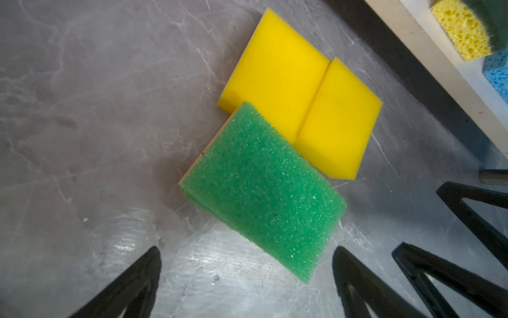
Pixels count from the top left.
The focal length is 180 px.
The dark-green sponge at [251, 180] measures 6.7cm across.
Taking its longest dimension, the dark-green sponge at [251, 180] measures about 11.3cm.
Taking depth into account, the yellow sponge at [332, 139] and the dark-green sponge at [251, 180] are 8.8cm apart.
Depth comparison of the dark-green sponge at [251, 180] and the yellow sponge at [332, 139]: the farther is the yellow sponge.
